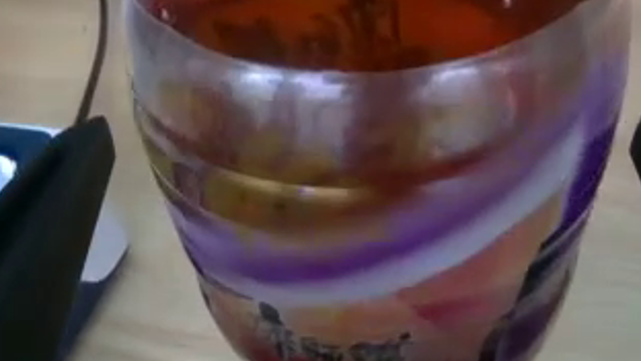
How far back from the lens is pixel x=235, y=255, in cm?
approx. 7.8 centimeters
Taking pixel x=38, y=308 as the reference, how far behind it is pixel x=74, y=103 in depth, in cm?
approx. 28.6 centimeters
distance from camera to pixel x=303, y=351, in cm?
approx. 8.5 centimeters
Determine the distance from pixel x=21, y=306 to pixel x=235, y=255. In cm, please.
approx. 2.9 centimeters
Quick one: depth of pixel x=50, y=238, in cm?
approx. 9.5 centimeters
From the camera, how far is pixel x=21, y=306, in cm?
approx. 8.6 centimeters
